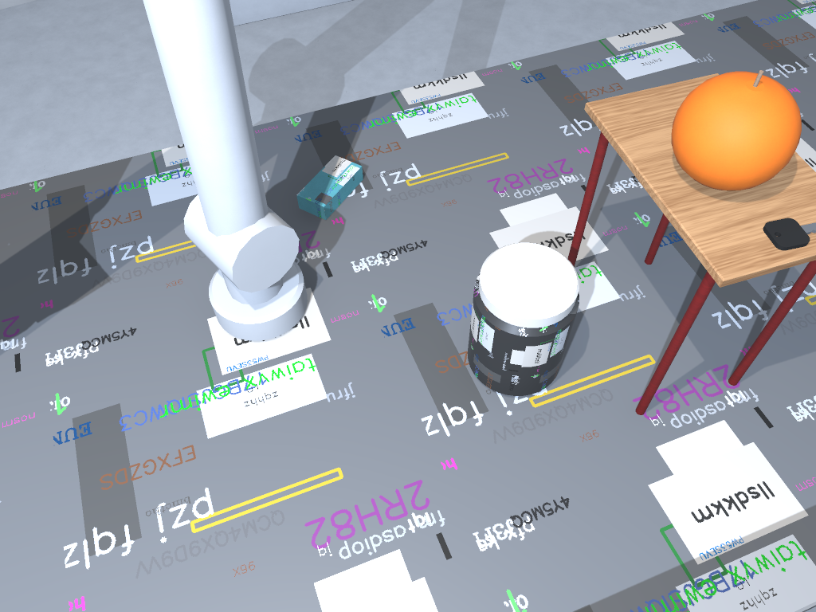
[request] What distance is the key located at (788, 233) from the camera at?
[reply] 17.6 inches.
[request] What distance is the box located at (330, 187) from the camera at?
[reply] 29.4 inches.
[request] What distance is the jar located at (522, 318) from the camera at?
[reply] 20.6 inches.
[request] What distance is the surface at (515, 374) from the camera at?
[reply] 22.9 inches.
